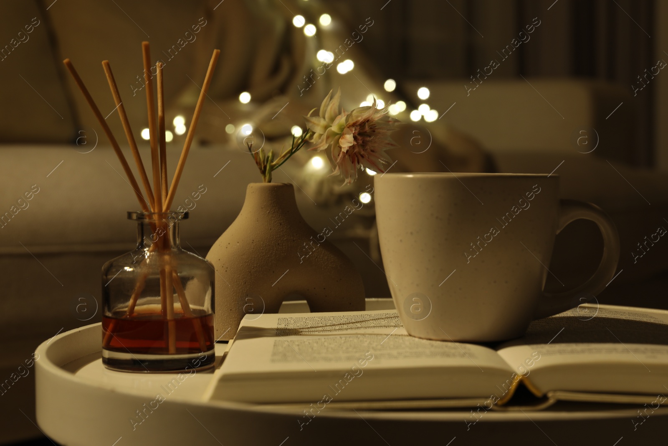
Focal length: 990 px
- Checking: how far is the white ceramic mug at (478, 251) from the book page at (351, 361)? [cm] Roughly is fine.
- I'd say 10 centimeters.
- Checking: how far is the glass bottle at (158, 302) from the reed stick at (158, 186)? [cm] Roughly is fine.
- I'd say 7 centimeters.
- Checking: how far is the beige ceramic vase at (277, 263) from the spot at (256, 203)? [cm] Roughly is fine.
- I'd say 4 centimeters.
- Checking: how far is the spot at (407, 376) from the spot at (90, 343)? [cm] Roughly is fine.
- I'd say 23 centimeters.
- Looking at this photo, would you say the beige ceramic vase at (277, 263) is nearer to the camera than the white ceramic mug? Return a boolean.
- False
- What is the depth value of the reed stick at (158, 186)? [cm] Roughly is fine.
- Close to 56 centimeters.
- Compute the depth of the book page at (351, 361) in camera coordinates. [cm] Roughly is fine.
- The depth is 48 centimeters.
